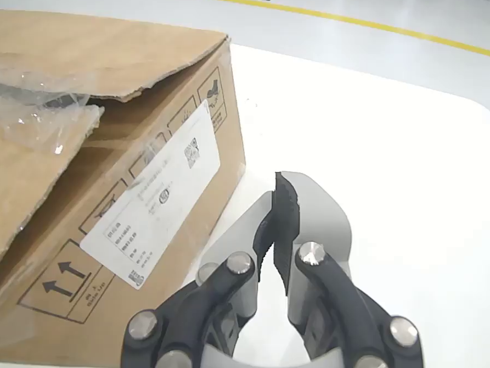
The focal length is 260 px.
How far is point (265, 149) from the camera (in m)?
0.36
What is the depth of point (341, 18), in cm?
190.9
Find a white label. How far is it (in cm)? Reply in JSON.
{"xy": [151, 193], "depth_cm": 17.1}
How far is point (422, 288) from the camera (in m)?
0.26
